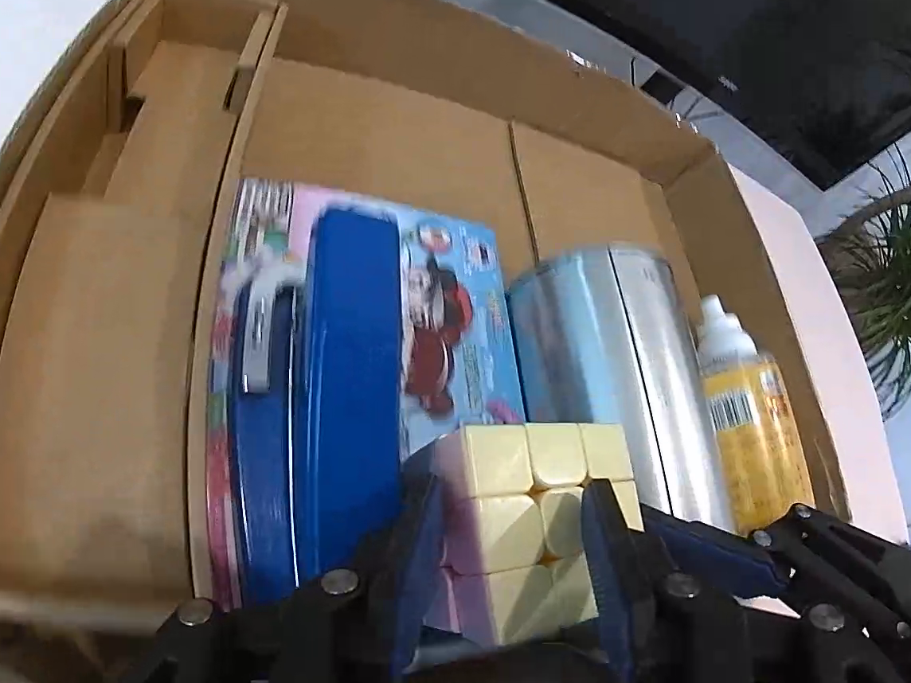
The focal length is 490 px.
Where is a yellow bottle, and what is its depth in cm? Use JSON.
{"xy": [750, 415], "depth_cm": 22.8}
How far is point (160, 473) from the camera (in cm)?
11.6
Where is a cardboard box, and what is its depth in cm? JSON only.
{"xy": [368, 49], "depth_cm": 27.1}
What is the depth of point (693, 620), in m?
0.070
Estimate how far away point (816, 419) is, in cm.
30.4
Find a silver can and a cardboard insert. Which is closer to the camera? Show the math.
Silver can: at (615, 352), depth ≈ 20.0 cm
Cardboard insert: at (105, 320), depth ≈ 12.1 cm
Comparison: 12.1 < 20.0
Answer: cardboard insert
